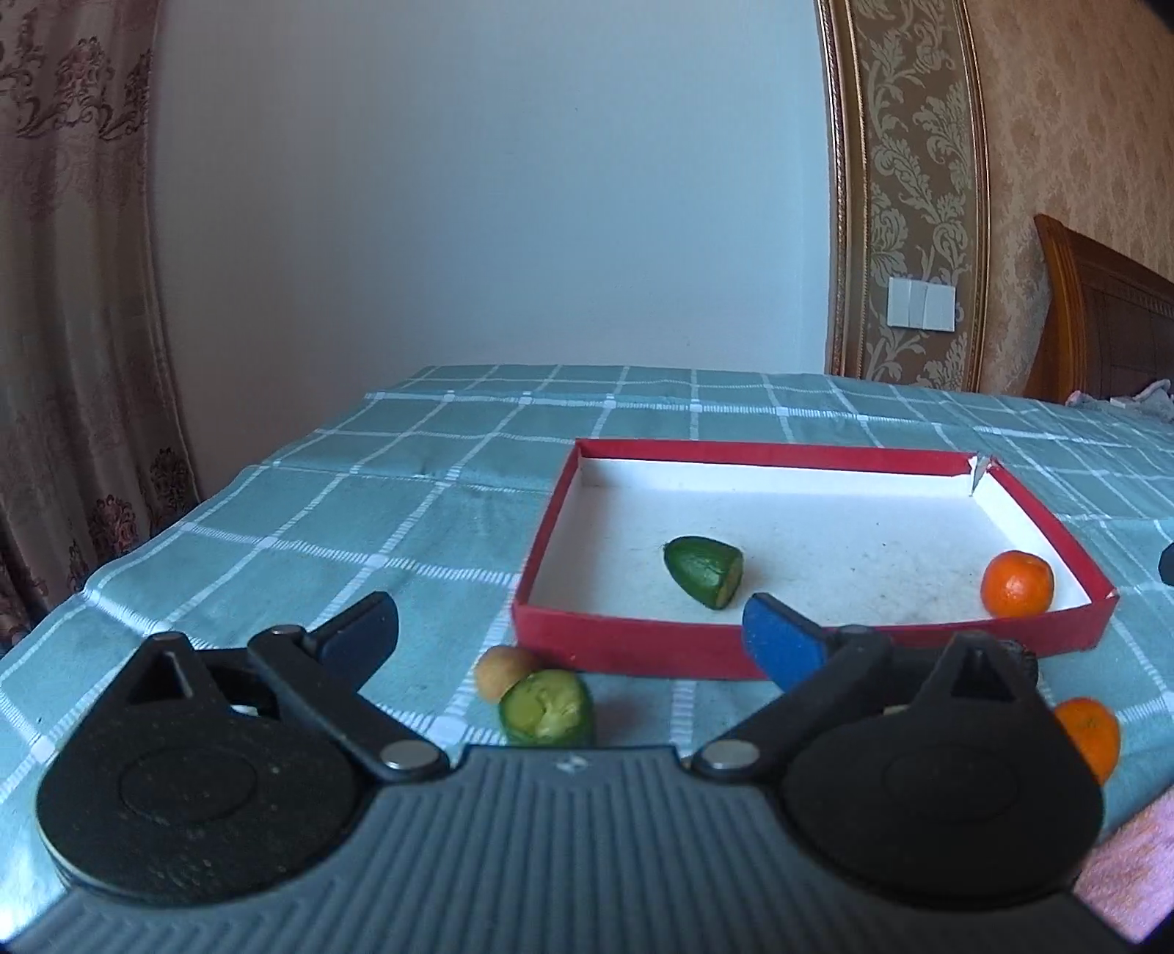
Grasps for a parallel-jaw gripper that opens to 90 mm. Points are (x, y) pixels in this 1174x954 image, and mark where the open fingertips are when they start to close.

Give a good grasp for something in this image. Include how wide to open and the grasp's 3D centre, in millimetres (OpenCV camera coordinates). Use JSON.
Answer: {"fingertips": [[638, 567], [762, 601]], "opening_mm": 68, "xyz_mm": [64, 60, 268]}

